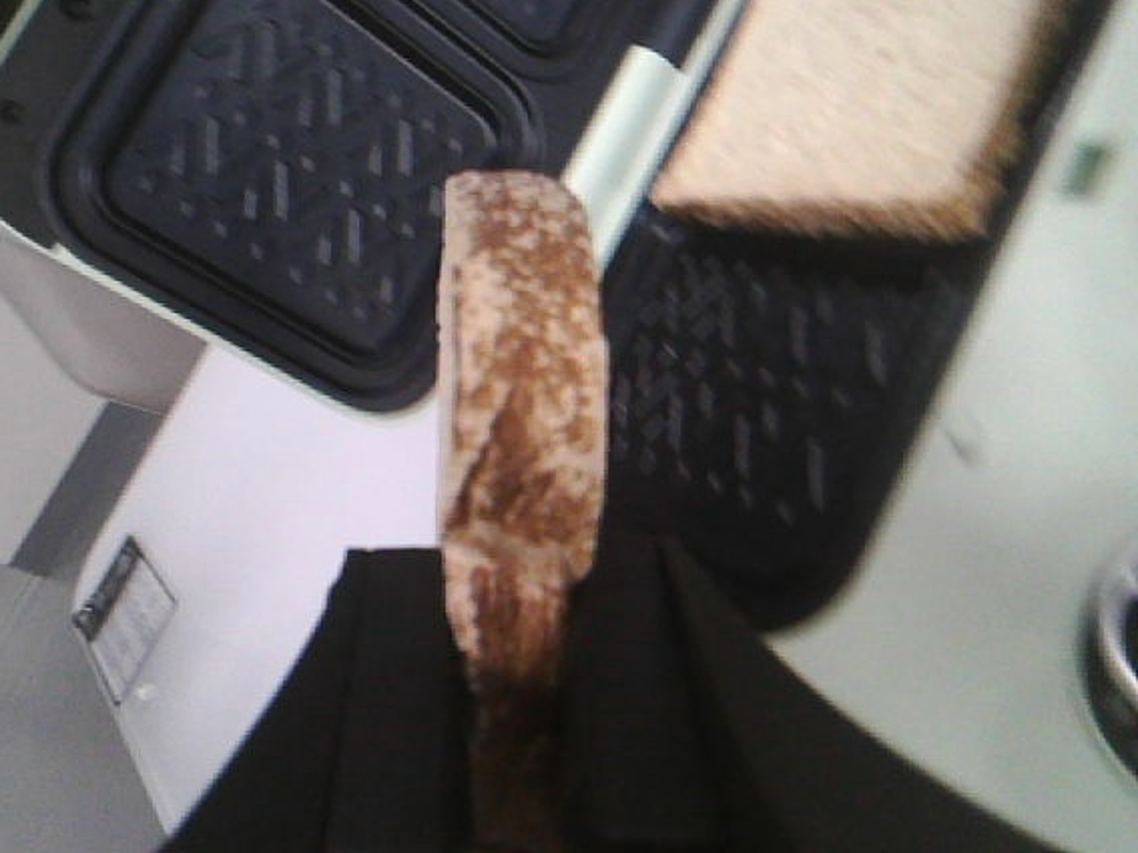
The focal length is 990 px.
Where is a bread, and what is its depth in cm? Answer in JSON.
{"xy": [520, 330], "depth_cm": 10.7}
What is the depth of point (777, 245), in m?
0.293
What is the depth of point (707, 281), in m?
0.310
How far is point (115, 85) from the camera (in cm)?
28.8
